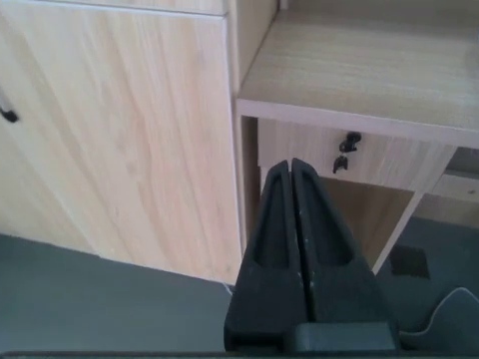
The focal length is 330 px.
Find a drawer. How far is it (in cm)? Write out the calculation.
Pixel: (393, 163)
Edge pixels: (258, 143), (443, 169)
Size in the image = √((443 - 258)² + (169 - 143)²) = 187 px
Physical size ≈ 29.9 cm
Distance = focal length × physical size / size in the image = 330 × 29.9 / 187 = 52.8 cm
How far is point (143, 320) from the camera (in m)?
0.922
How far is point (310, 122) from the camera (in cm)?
47.7
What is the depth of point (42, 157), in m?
0.666
